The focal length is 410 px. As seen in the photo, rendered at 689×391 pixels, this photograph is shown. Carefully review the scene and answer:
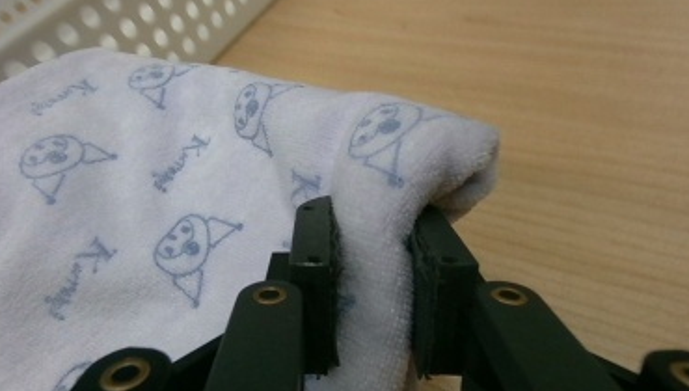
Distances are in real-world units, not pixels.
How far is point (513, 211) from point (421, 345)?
0.101 meters

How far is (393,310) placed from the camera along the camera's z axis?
7.9cm

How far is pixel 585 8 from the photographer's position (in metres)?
0.229

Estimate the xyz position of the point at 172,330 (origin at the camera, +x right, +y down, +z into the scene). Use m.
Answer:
(-0.039, 0.030, 0.088)

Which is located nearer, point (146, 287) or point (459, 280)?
point (459, 280)

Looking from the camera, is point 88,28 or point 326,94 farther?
point 88,28

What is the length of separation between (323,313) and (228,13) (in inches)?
10.11

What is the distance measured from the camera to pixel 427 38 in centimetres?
24.2

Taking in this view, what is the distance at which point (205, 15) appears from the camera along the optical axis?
25.5 centimetres

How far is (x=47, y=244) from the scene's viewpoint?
98 mm

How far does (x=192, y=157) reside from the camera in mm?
122

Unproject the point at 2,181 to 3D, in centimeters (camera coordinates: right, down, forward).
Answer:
(-10.1, -0.4, 11.5)

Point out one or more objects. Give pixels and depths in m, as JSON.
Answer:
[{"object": "towel", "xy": [121, 168], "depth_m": 0.121}]

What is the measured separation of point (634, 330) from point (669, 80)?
4.81 inches

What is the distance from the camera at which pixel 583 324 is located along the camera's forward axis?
0.131 metres

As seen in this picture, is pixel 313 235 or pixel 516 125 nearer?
pixel 313 235

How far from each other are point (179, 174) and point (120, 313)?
0.043 metres

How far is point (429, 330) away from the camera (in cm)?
7.5
